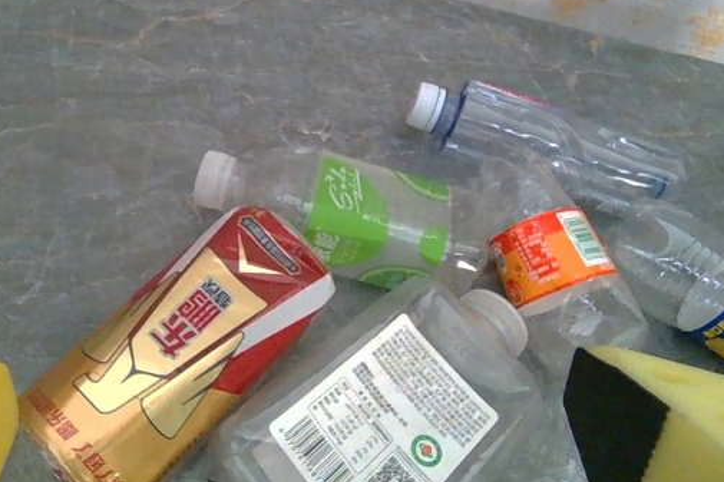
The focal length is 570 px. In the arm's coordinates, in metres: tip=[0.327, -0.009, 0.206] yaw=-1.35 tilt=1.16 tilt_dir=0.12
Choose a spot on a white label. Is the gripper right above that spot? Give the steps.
White label: at (389, 410)
Going straight down, the gripper lands: below the image
Offset right in the image: about 0.073 m
Offset up in the image: about 0.041 m
Image right, in the arm's axes = (cos(yaw), sin(yaw)) = (cos(-1.35), sin(-1.35)) = (0.219, -0.976)
Image up, in the arm's axes = (-sin(yaw), cos(yaw)) = (0.976, 0.219)
Move = offset right * image right + offset up * image up = 0.073 * (0.219, -0.976) + 0.041 * (0.976, 0.219) = (0.056, -0.062) m
New position = tip + move = (0.327, -0.009) + (0.056, -0.062) = (0.383, -0.071) m
Distance to move = sqrt(0.056^2 + (-0.062)^2) = 0.084 m
Lined up (within 0.02 m)? 0.084 >= 0.02, so no
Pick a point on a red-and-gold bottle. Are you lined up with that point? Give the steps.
Red-and-gold bottle: at (174, 360)
Going straight down, the gripper lands: below the image
Offset right in the image: about -0.020 m
Offset up in the image: about 0.052 m
Image right, in the arm's axes = (cos(yaw), sin(yaw)) = (cos(-1.35), sin(-1.35)) = (0.219, -0.976)
Image up, in the arm's axes = (-sin(yaw), cos(yaw)) = (0.976, 0.219)
Move = offset right * image right + offset up * image up = -0.020 * (0.219, -0.976) + 0.052 * (0.976, 0.219) = (0.046, 0.031) m
New position = tip + move = (0.327, -0.009) + (0.046, 0.031) = (0.373, 0.022) m
Distance to move = sqrt(0.046^2 + 0.031^2) = 0.055 m
Lined up (within 0.02 m)? 0.055 >= 0.02, so no
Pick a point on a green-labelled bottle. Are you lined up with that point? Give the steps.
Green-labelled bottle: at (367, 217)
Going straight down, the gripper lands: below the image
Offset right in the image: about 0.069 m
Offset up in the image: about 0.135 m
Image right, in the arm's axes = (cos(yaw), sin(yaw)) = (cos(-1.35), sin(-1.35)) = (0.219, -0.976)
Image up, in the arm's axes = (-sin(yaw), cos(yaw)) = (0.976, 0.219)
Move = offset right * image right + offset up * image up = 0.069 * (0.219, -0.976) + 0.135 * (0.976, 0.219) = (0.147, -0.038) m
New position = tip + move = (0.327, -0.009) + (0.147, -0.038) = (0.474, -0.047) m
Distance to move = sqrt(0.147^2 + (-0.038)^2) = 0.152 m
Lined up (within 0.02 m)? 0.152 >= 0.02, so no
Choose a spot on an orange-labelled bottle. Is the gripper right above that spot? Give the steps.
Orange-labelled bottle: at (554, 260)
Going straight down, the gripper lands: below the image
Offset right in the image: about 0.174 m
Offset up in the image: about 0.123 m
Image right, in the arm's axes = (cos(yaw), sin(yaw)) = (cos(-1.35), sin(-1.35)) = (0.219, -0.976)
Image up, in the arm's axes = (-sin(yaw), cos(yaw)) = (0.976, 0.219)
Move = offset right * image right + offset up * image up = 0.174 * (0.219, -0.976) + 0.123 * (0.976, 0.219) = (0.158, -0.143) m
New position = tip + move = (0.327, -0.009) + (0.158, -0.143) = (0.485, -0.152) m
Distance to move = sqrt(0.158^2 + (-0.143)^2) = 0.213 m
Lined up (within 0.02 m)? 0.213 >= 0.02, so no
